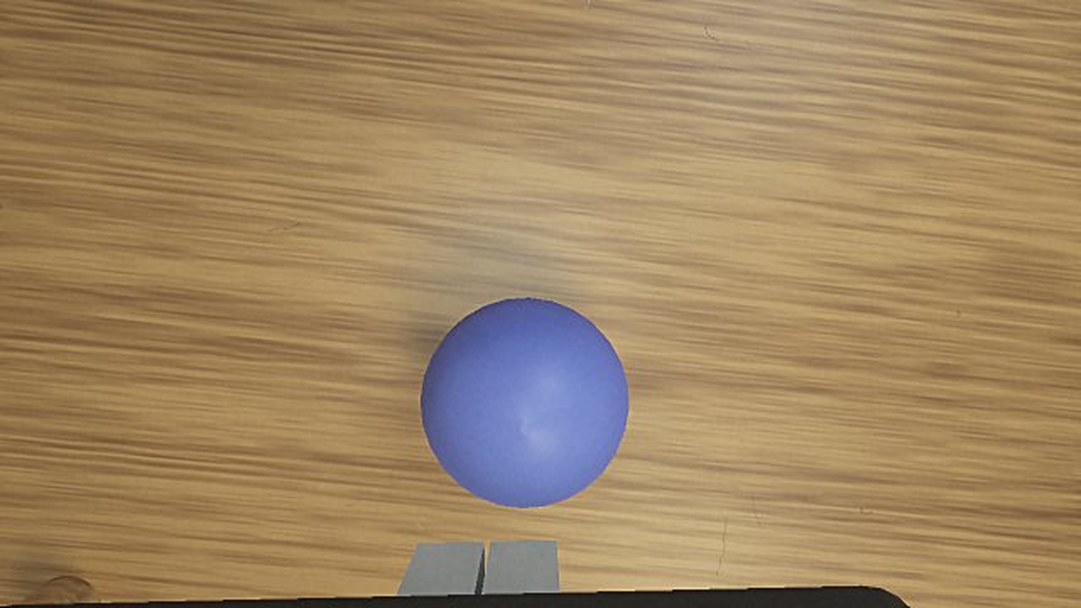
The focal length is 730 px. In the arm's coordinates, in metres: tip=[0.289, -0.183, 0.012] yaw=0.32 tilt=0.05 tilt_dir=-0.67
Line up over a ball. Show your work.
Ball: at (524, 402)
Where the gripper would land: (500, 433)
Offset right in the picture ≈ 0.008 m
Offset up in the picture ≈ 0.010 m
Picture right, in the arm's axes = (cos(yaw), sin(yaw)) = (cos(0.32), sin(0.32)) = (0.949, 0.315)
Picture up, in the arm's axes = (-sin(yaw), cos(yaw)) = (-0.315, 0.949)
Move = offset right * picture right + offset up * picture up = 0.008 * (0.949, 0.315) + 0.010 * (-0.315, 0.949) = (0.004, 0.012) m
Target = tip + move = (0.289, -0.183) + (0.004, 0.012) = (0.293, -0.171) m
Distance to move = sqrt(0.004^2 + 0.012^2) = 0.013 m
Lined up before moving (within 0.02 m)? 0.013 < 0.02, so yes
